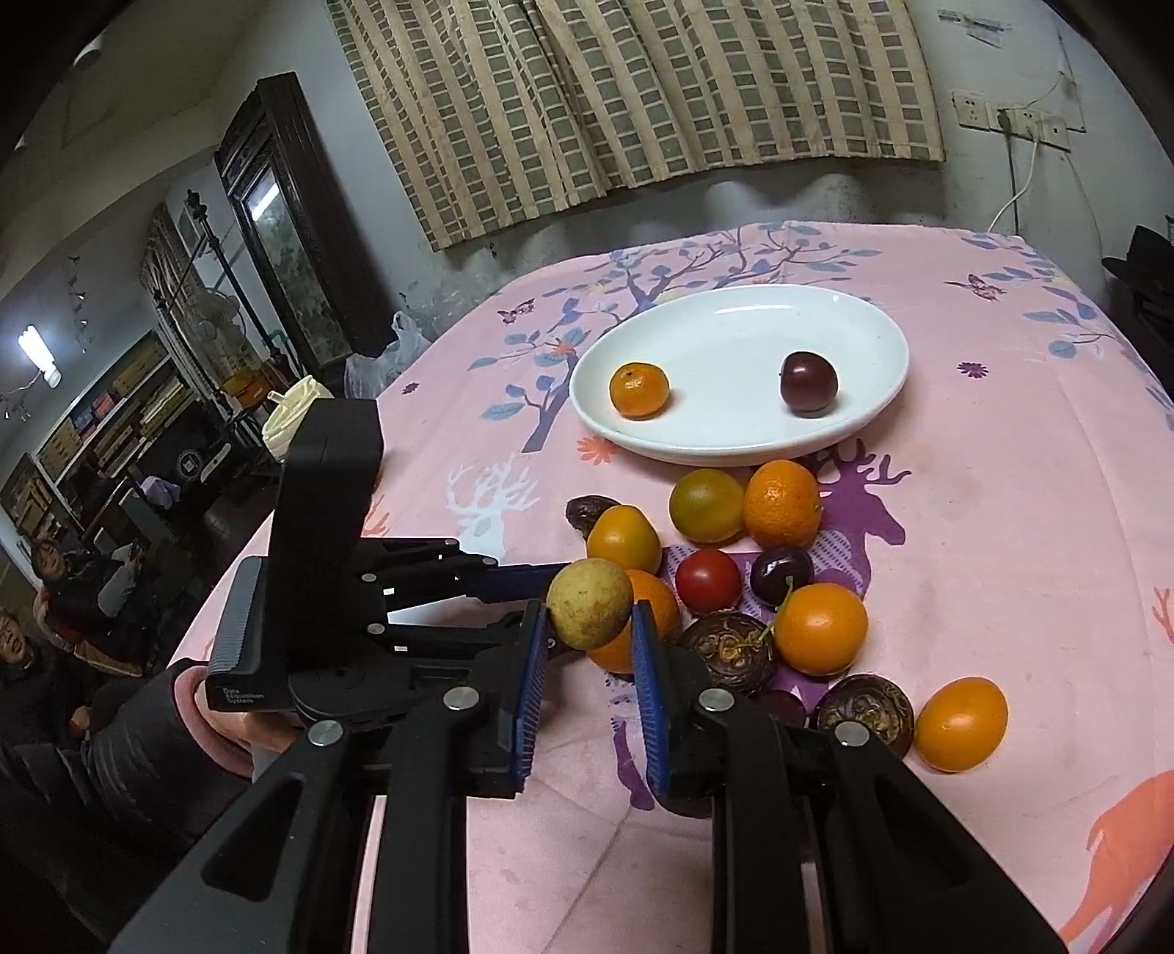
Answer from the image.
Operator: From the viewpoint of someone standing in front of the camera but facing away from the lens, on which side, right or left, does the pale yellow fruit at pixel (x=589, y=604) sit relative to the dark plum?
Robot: left
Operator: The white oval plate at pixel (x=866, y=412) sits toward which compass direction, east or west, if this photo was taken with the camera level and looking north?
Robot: east
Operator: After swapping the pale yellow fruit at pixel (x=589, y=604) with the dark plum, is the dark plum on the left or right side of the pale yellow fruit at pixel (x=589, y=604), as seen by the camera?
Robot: left
